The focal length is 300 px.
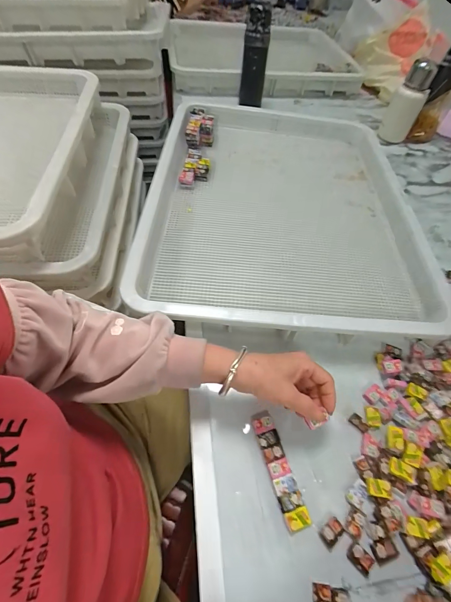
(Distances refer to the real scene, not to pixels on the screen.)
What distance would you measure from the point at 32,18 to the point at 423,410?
3.731ft

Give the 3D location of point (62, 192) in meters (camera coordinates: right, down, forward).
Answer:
(-0.253, -0.169, 0.476)

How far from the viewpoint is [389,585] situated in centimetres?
31.2

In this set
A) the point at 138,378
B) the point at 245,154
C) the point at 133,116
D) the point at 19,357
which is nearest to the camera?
the point at 19,357

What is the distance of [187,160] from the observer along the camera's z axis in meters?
0.634

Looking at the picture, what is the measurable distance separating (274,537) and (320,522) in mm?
53

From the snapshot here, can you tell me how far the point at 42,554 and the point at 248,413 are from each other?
24.9cm

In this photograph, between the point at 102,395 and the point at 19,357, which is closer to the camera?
the point at 19,357

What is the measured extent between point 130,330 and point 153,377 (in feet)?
0.184

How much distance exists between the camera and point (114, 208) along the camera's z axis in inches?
21.17

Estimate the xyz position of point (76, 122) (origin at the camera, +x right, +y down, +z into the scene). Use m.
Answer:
(-0.243, -0.291, 0.496)

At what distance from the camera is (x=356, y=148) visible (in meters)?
0.770

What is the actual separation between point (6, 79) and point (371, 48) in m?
1.080

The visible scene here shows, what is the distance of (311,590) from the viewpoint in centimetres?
30.1

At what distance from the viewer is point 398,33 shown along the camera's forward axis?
2.997 ft

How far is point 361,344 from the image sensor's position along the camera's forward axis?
47.1 cm

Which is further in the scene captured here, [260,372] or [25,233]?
[25,233]

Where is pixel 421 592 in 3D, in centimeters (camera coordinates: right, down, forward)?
(19.7, 29.2, 30.5)

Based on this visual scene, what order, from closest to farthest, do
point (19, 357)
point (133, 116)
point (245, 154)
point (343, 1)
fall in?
1. point (19, 357)
2. point (245, 154)
3. point (133, 116)
4. point (343, 1)

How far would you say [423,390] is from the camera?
41.4 cm

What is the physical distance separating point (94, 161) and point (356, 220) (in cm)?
52.1

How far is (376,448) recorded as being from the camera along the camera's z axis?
37.6cm

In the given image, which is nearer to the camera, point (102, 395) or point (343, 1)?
point (102, 395)
